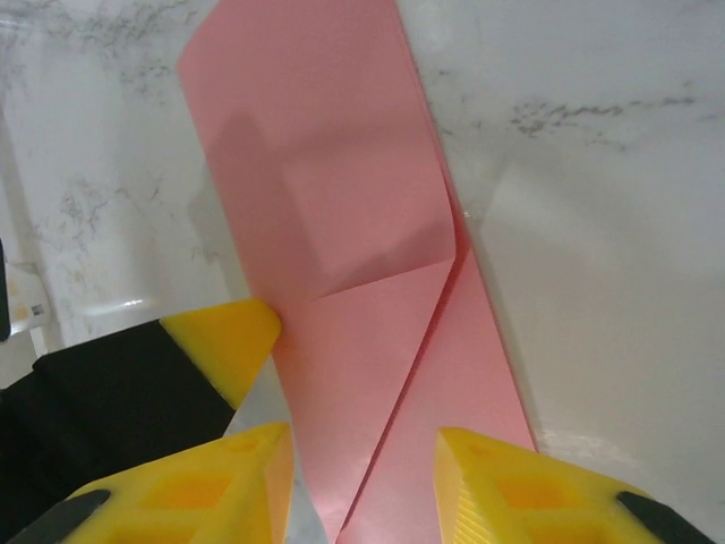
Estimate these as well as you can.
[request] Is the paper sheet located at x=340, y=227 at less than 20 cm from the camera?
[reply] Yes.
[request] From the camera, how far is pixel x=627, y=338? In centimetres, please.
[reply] 8.6 cm.
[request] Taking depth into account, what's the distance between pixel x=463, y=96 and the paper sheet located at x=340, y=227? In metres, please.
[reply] 0.052 m.
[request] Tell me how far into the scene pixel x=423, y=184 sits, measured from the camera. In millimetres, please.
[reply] 109 mm.
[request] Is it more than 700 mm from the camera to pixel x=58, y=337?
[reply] No.
